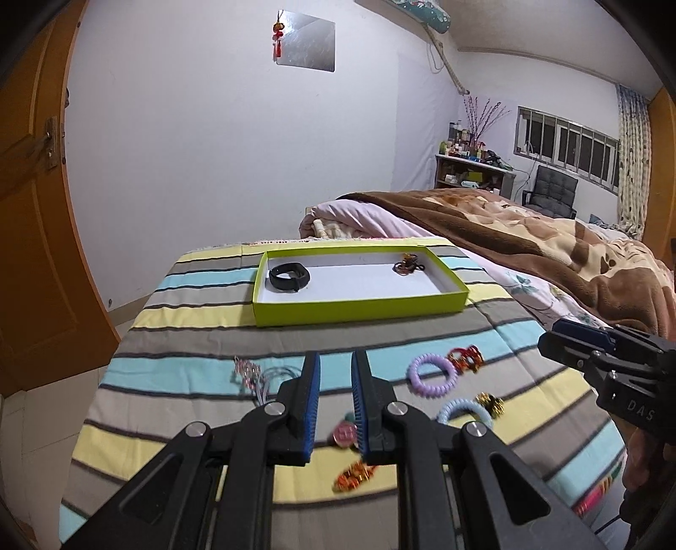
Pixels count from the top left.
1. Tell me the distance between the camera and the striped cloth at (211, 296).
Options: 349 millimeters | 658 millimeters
349 millimeters
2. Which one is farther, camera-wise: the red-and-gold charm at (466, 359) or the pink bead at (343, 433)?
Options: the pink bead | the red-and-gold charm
the red-and-gold charm
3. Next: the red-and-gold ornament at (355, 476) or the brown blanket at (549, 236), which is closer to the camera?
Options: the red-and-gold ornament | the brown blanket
the red-and-gold ornament
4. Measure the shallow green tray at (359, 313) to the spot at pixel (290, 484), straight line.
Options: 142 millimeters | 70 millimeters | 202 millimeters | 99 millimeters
202 millimeters
